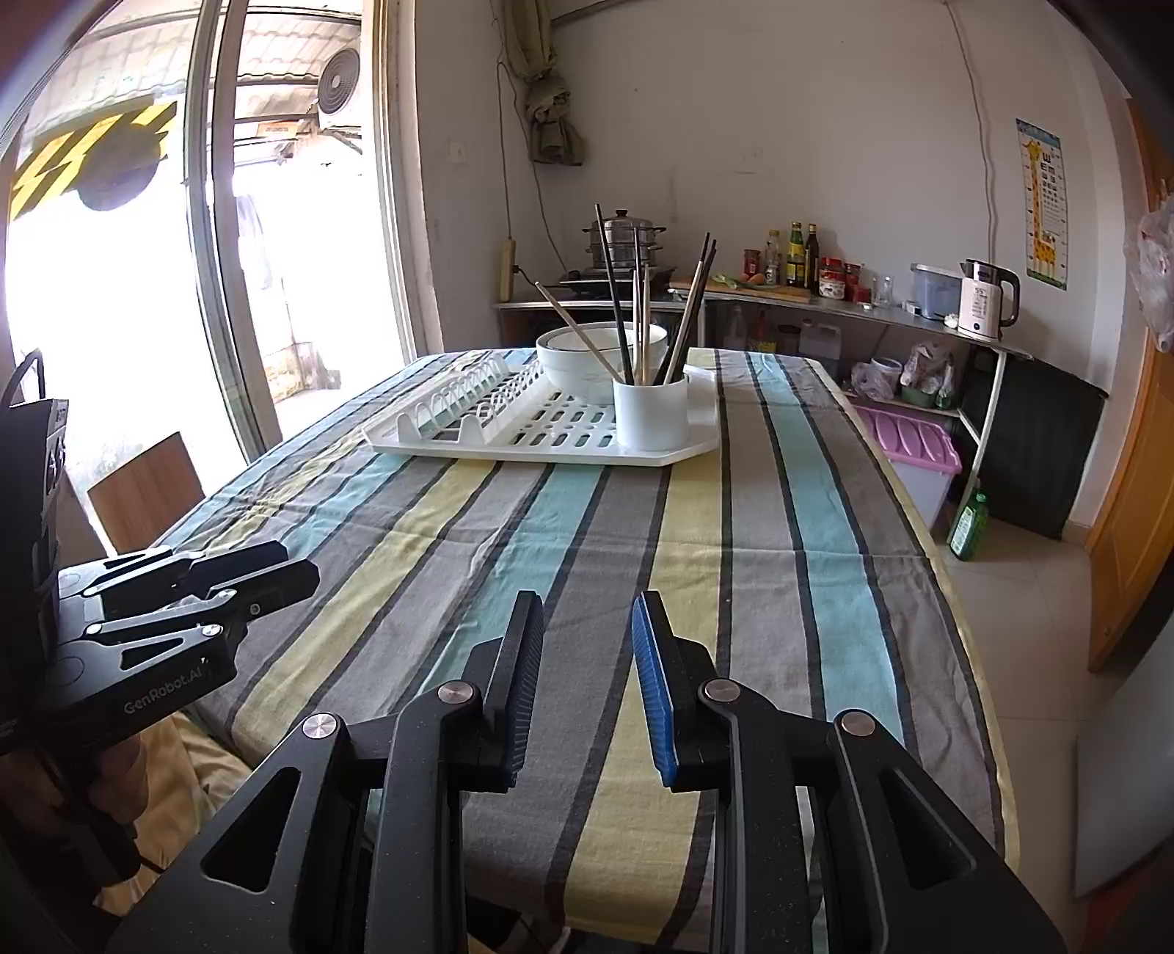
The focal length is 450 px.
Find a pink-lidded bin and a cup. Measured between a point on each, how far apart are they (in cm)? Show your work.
Pink-lidded bin: pixel (923, 455), depth: about 112.0 cm
Cup: pixel (650, 415), depth: about 38.2 cm
Gap in the image plane: about 100.7 cm
Depth gap = 112.0 - 38.2 = 73.8 cm
Total distance = sqrt(gap in the image plane^2 + depth gap^2) = sqrt(100.7^2 + 73.8^2) = 124.8 cm
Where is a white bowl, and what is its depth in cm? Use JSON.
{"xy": [572, 369], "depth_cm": 47.2}
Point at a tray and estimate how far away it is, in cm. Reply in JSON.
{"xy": [507, 432], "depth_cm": 46.7}
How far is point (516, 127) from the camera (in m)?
1.328
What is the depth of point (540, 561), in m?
0.300
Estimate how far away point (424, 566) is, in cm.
30.1
